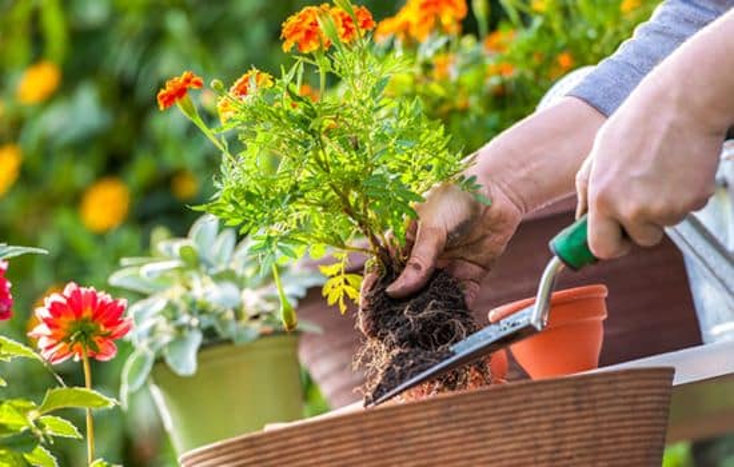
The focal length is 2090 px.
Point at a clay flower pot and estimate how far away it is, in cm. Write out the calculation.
Pixel: (562, 332)
Edge pixels: (518, 362), (605, 304)
Size in the image = √((605 − 518)² + (362 − 304)²) = 105 px
Physical size ≈ 7.3 cm
Depth = focal length × physical size ÷ size in the image = 2090 × 7.3 ÷ 105 = 145.3 cm
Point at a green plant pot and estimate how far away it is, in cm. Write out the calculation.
Pixel: (230, 391)
Edge pixels: (162, 415), (298, 367)
Size in the image = √((298 − 162)² + (415 − 367)²) = 144 px
Physical size ≈ 13.9 cm
Depth = focal length × physical size ÷ size in the image = 2090 × 13.9 ÷ 144 = 201.7 cm
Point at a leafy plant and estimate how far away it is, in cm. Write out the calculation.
Pixel: (200, 298)
Edge pixels: (131, 332), (304, 268)
Size in the image = √((304 − 131)² + (332 − 268)²) = 184 px
Physical size ≈ 18.2 cm
Depth = focal length × physical size ÷ size in the image = 2090 × 18.2 ÷ 184 = 206.7 cm
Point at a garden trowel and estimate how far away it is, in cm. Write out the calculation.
Pixel: (515, 323)
Edge pixels: (371, 403), (587, 246)
Size in the image = √((587 − 371)² + (403 − 246)²) = 267 px
Physical size ≈ 16.4 cm
Depth = focal length × physical size ÷ size in the image = 2090 × 16.4 ÷ 267 = 128.4 cm
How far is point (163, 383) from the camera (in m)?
2.016
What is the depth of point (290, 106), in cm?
137.4
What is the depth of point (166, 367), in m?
2.018
